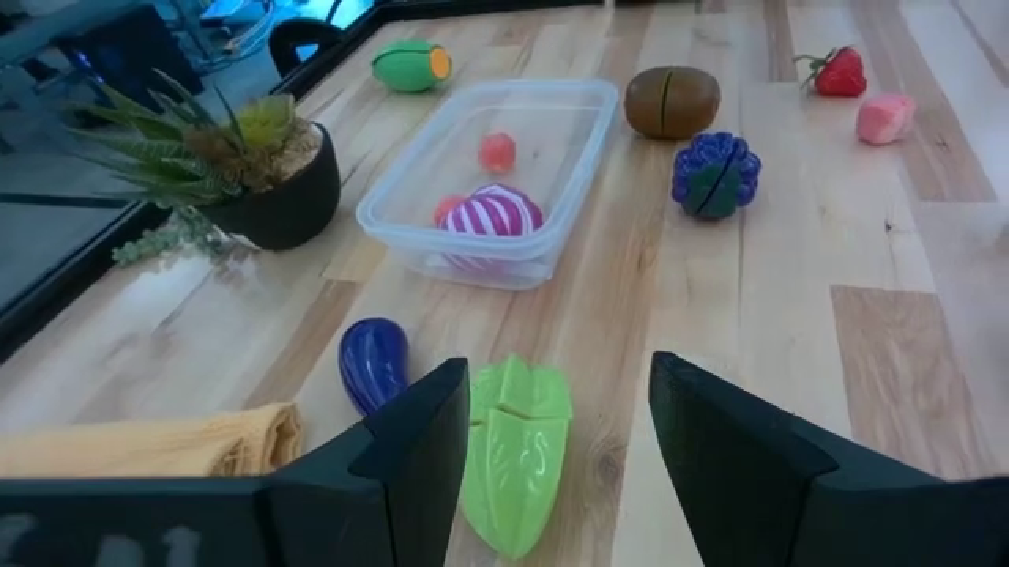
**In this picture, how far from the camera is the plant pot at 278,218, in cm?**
Close to 33.6 centimetres.

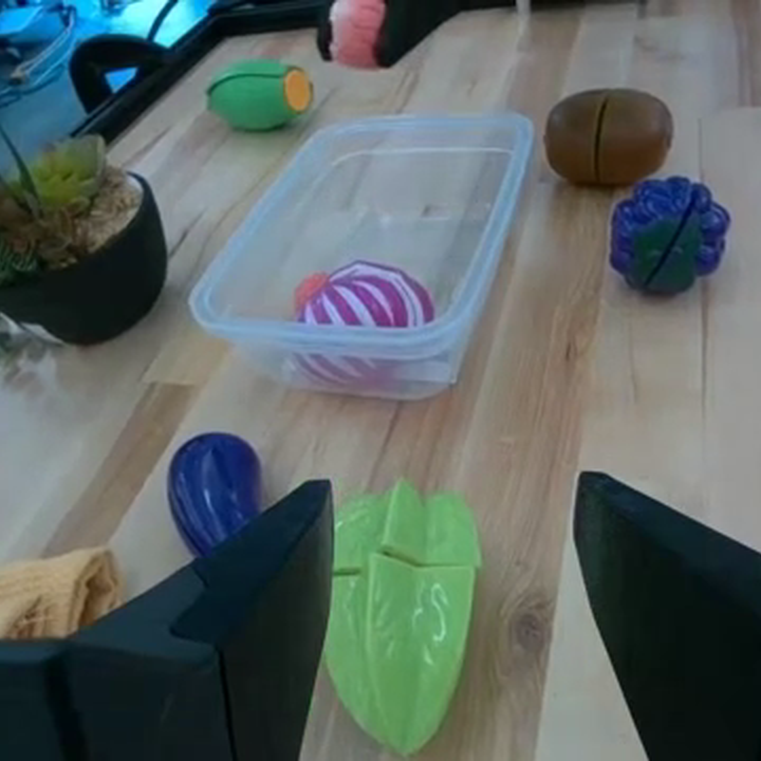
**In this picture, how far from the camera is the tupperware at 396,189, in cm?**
Close to 39.4 centimetres.

